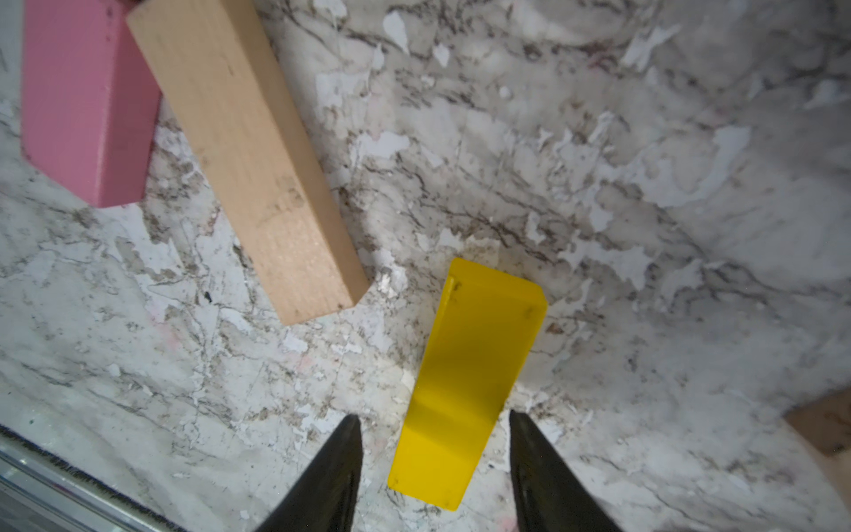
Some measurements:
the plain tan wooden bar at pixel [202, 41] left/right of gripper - Left
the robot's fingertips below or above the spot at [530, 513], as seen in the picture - Above
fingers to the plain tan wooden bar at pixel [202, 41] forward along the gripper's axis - 1.2 in
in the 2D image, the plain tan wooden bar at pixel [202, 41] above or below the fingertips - Above
